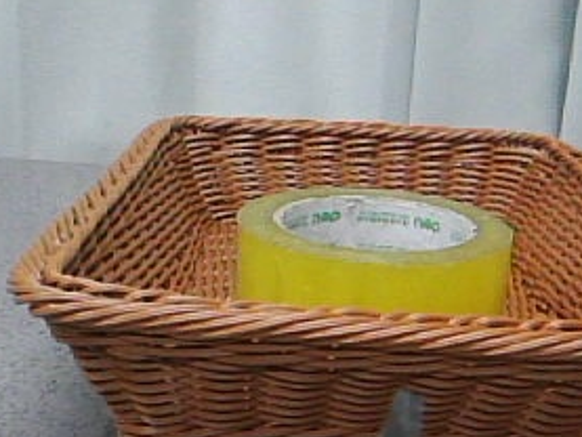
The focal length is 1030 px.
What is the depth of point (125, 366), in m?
0.310
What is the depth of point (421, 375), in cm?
31.0
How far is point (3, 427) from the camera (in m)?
0.364
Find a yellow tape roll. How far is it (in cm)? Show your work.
Pixel: (349, 261)
Edges: (238, 241), (509, 257)
Size in the image = √((509 - 238)² + (257 - 241)²) = 271 px
Actual size ≈ 10.3 cm
Depth = focal length × actual size / size in the image = 1030 × 10.3 / 271 = 39.1 cm
